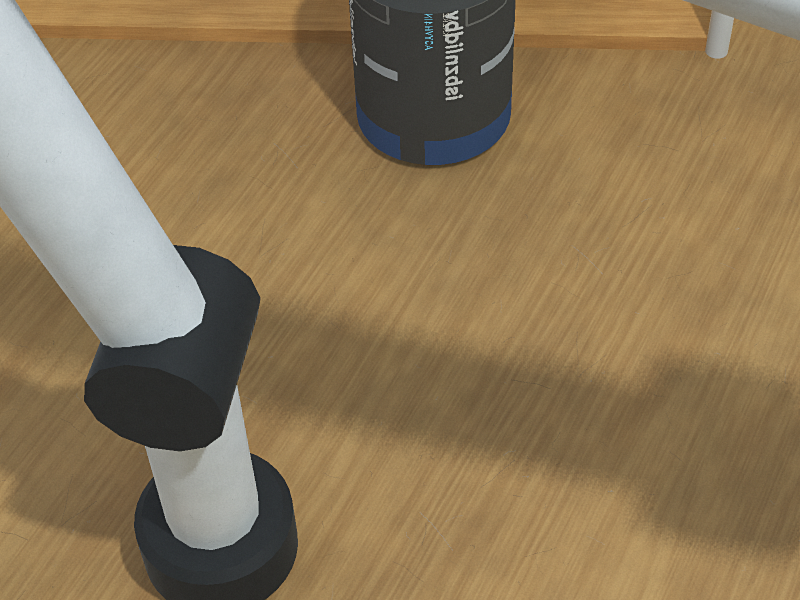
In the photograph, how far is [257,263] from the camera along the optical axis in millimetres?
777

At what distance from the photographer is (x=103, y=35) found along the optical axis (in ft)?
2.927

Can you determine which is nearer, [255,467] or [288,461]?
[255,467]

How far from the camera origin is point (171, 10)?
0.894 m

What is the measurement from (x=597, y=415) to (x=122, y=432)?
252 millimetres

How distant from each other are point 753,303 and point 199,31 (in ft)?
1.192

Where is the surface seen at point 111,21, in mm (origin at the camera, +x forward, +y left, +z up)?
(889, 172, 166)

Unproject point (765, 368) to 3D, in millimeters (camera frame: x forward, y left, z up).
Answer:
(724, -177, -33)

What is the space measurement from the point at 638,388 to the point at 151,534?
0.797ft

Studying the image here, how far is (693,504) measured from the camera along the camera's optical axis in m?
0.677

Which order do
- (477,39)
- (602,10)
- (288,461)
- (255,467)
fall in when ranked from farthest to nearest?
(602,10), (477,39), (288,461), (255,467)

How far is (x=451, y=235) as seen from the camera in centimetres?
78.5

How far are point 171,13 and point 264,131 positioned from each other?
0.111m

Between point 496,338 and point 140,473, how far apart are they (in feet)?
0.608

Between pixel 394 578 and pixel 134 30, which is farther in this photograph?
pixel 134 30

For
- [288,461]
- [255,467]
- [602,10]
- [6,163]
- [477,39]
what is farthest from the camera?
[602,10]

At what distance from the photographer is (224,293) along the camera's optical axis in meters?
0.547

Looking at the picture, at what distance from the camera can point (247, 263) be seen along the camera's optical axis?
2.549 ft

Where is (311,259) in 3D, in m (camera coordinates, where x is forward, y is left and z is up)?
(0.777, 0.046, 0.021)

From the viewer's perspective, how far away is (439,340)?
74.1 centimetres

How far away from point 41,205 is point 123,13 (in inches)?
17.56

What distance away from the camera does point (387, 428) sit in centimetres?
70.8
